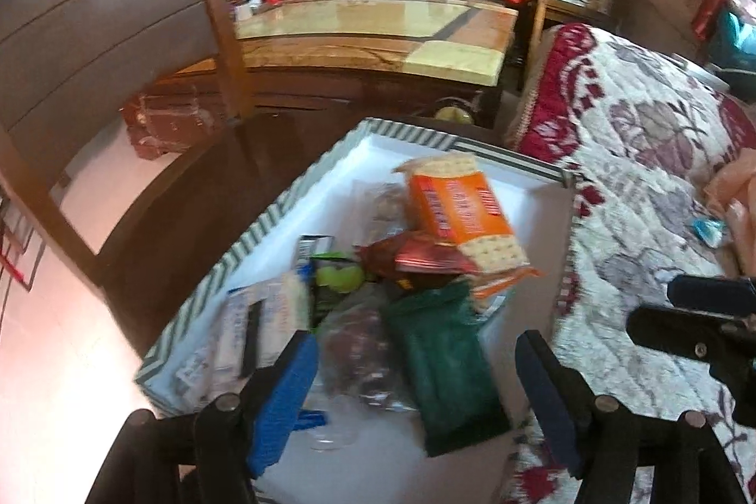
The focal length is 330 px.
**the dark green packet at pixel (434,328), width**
Roughly 4.5 centimetres.

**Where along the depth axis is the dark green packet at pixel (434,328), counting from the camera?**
Roughly 18.3 centimetres.

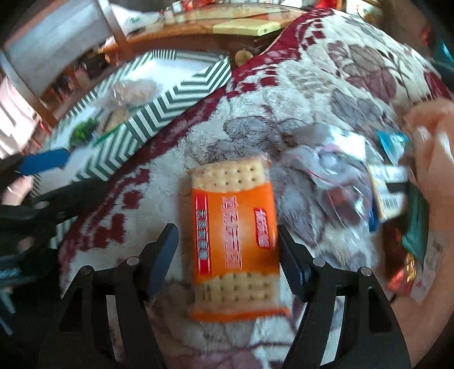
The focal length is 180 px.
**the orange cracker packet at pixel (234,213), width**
Roughly 5.2 centimetres.

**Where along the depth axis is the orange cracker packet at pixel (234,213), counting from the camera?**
Roughly 10.7 centimetres.

